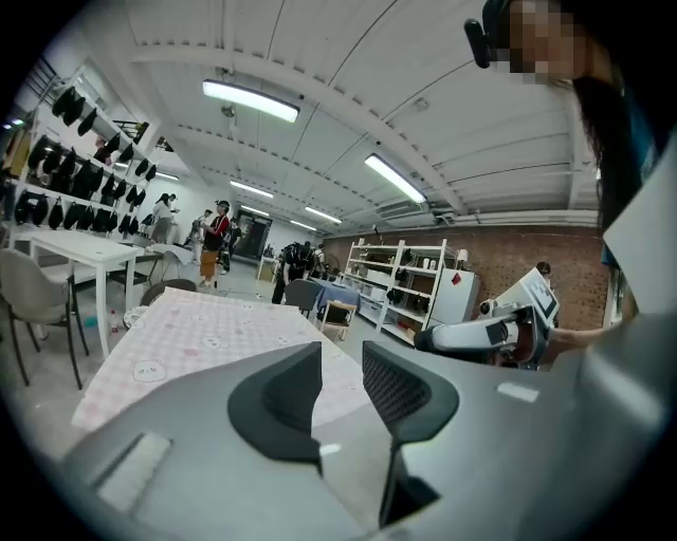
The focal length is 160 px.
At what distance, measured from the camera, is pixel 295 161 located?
9.126 ft

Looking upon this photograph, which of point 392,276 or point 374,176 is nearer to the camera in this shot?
point 374,176

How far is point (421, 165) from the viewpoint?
1.904 meters

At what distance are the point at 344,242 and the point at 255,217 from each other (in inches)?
127.22

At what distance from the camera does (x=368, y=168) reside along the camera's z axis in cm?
254.7

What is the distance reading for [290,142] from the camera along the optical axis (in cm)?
223.6

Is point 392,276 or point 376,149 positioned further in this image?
point 392,276

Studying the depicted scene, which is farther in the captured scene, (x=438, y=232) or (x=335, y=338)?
(x=438, y=232)

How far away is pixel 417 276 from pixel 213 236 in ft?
13.913

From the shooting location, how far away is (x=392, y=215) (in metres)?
3.696

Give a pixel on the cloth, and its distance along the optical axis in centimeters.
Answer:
[201, 333], 41.5 centimeters

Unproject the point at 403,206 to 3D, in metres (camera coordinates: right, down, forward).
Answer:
(1.397, -1.323, 3.255)

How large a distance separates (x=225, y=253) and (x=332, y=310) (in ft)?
7.944

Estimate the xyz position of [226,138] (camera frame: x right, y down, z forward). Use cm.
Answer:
(-217.6, -246.4, 218.7)

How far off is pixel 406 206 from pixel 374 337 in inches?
109.85

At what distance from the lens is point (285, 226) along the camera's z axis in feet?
17.167

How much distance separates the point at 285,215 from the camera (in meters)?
5.128

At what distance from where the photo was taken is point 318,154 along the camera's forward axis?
8.082 ft
